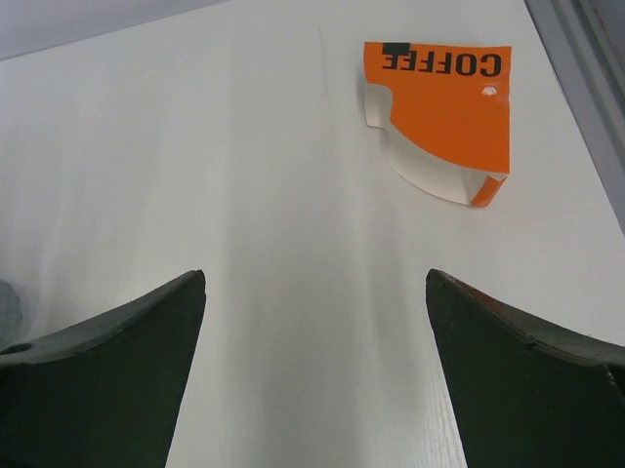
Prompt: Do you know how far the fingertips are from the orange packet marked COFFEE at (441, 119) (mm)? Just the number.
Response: 212

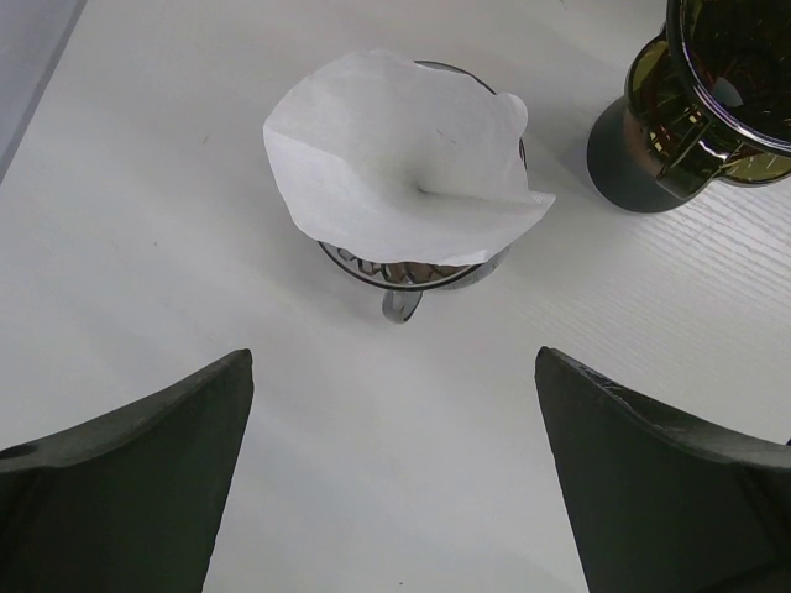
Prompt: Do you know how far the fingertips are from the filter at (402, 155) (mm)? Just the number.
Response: 150

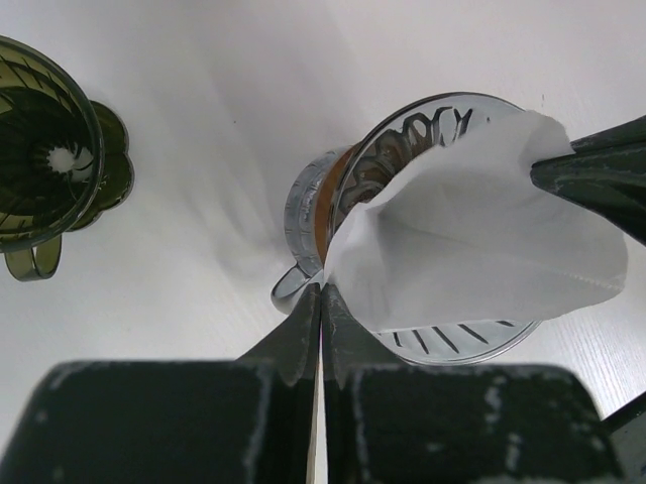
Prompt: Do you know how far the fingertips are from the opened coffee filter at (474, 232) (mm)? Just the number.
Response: 70

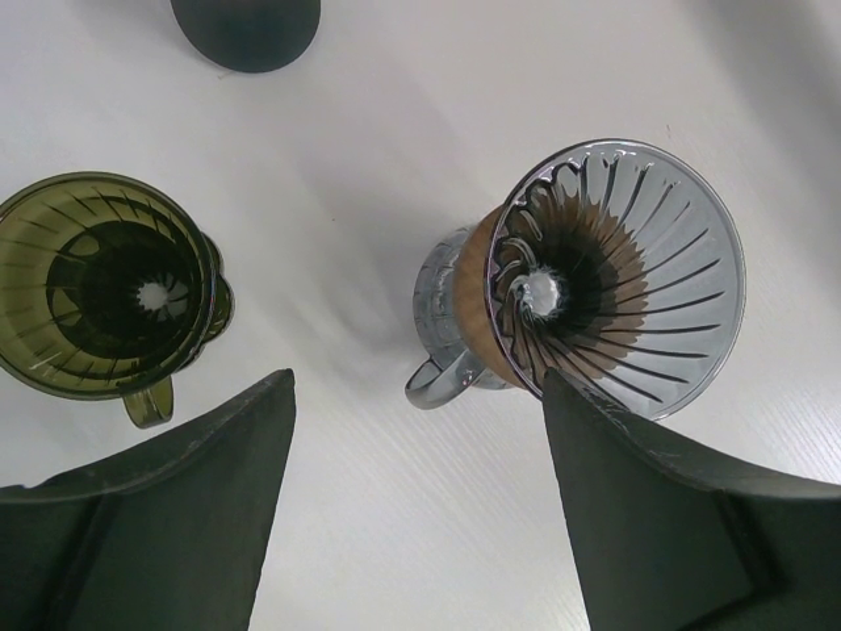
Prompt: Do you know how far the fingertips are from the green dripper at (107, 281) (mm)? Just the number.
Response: 232

